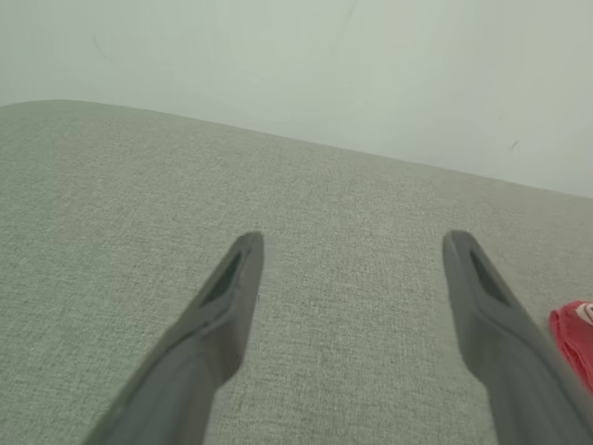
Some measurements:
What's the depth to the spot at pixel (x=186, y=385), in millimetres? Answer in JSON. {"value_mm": 72}
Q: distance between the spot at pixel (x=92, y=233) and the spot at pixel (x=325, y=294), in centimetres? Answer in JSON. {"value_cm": 14.6}
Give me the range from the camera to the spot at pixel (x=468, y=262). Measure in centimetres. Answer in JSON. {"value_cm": 9.1}
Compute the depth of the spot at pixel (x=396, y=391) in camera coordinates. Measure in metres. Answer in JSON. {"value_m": 0.212}
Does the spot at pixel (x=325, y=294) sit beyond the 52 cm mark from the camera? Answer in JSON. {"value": false}
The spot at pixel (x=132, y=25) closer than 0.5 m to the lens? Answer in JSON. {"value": false}
